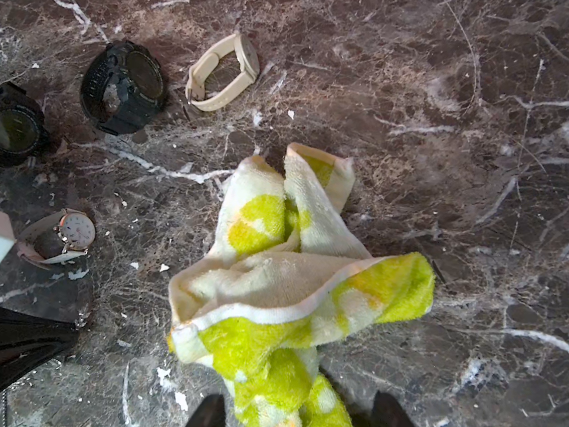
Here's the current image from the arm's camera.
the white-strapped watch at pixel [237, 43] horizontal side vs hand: left
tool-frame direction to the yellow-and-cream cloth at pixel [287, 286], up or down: down
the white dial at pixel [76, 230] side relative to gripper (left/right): left
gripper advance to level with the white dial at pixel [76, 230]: 19.1 cm
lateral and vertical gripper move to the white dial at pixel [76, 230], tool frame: 19.0 cm to the left / 5.1 cm down
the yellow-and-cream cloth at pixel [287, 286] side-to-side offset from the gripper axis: 0.5 cm to the left
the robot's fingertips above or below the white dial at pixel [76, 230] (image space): below
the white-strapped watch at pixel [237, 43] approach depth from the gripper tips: 23.9 cm
